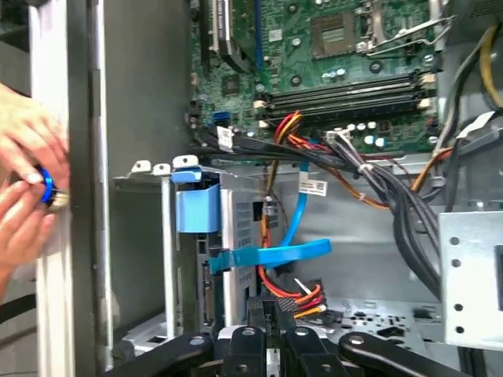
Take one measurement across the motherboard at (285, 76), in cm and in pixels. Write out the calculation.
Real size ~ 24.0 cm
Edges: (192, 76), (435, 76)
Apparent size = 435 - 192 = 243 px
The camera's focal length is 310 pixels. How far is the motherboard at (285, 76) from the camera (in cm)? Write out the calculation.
Depth = focal length * real size / apparent size = 310 * 24.0 / 243 = 30.6 cm
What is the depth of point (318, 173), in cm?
30.2
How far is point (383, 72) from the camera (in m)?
0.285
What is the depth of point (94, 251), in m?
0.203
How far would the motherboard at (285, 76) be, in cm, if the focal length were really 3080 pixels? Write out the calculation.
Depth = focal length * real size / apparent size = 3080 * 24.0 / 243 = 304.2 cm
